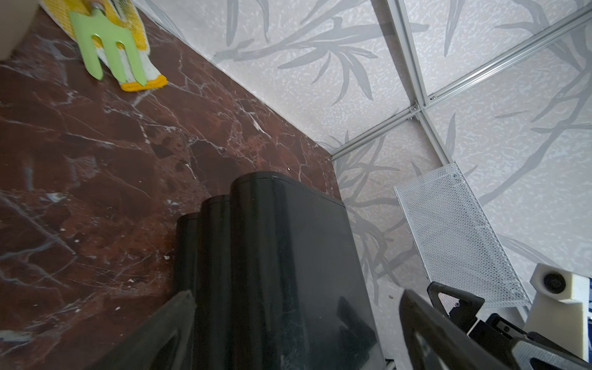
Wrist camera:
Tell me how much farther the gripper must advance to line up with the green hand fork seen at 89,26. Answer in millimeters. I'd say 282 millimeters.
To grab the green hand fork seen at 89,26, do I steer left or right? Looks like left.
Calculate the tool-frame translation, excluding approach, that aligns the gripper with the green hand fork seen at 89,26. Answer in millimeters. Shift 280 millimeters to the left and 140 millimeters up.
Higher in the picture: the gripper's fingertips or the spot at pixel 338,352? In the picture, the gripper's fingertips appear higher than the spot at pixel 338,352.
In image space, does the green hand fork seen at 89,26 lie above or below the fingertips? The green hand fork seen at 89,26 appears above the fingertips in the shot.
